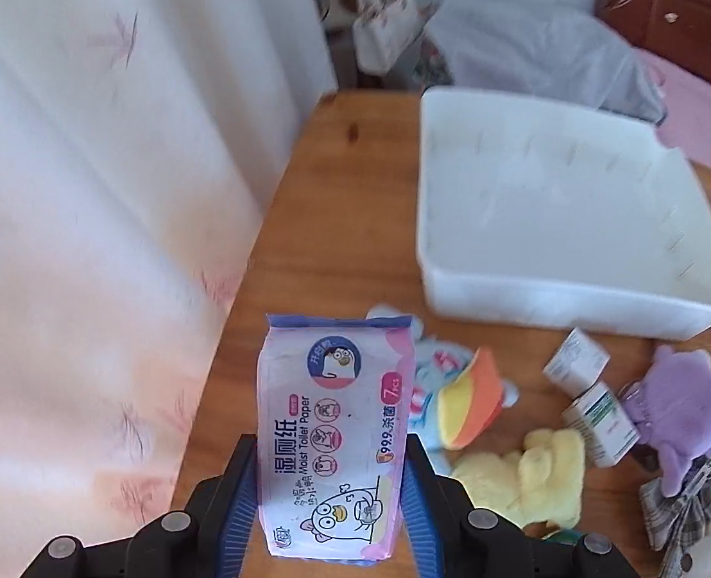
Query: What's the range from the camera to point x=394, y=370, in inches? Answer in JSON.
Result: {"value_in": 3.9}
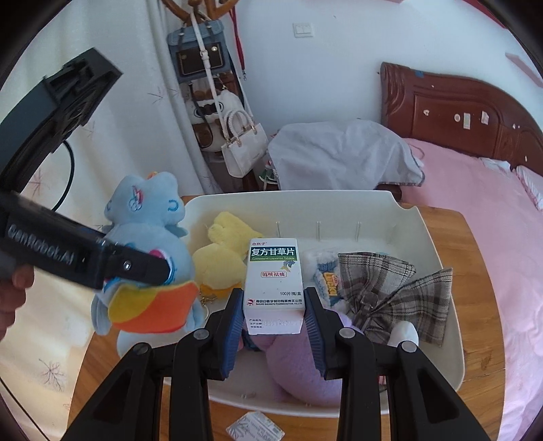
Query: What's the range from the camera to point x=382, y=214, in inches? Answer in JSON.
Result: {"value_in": 9.7}
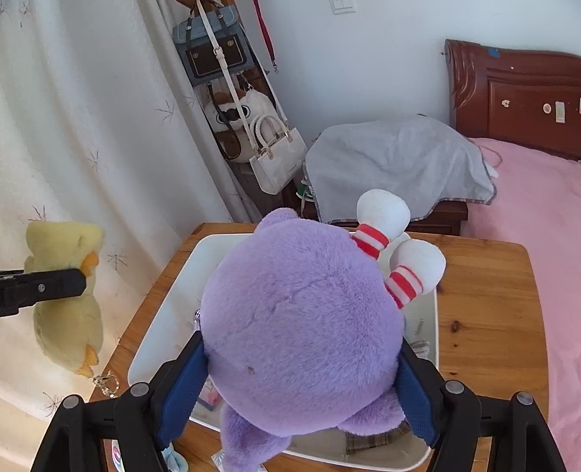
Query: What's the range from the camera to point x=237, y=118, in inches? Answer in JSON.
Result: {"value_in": 28.9}
